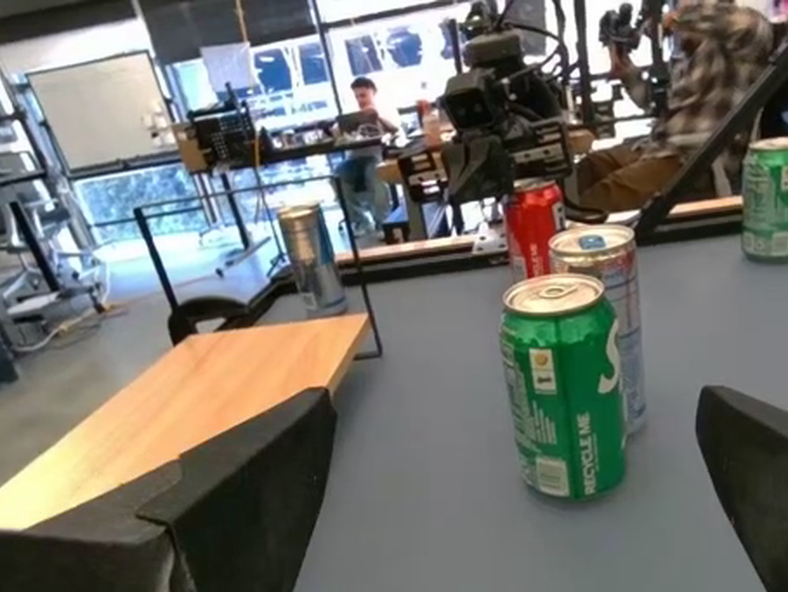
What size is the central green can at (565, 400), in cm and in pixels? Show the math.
Physical span ≈ 12.9 cm
Edge pixels: (553, 275), (576, 499)
Span in pixels = √((576 − 553)² + (499 − 275)²) = 225 px
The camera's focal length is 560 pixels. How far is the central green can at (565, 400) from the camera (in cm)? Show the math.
Depth = focal length × physical span ÷ span in pixels = 560 × 12.9 ÷ 225 = 32.1 cm
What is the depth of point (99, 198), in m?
4.028
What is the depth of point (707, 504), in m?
0.311
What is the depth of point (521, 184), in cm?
58.3
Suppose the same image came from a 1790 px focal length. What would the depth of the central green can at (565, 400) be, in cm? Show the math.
Depth = focal length × physical span ÷ span in pixels = 1790 × 12.9 ÷ 225 = 102.6 cm
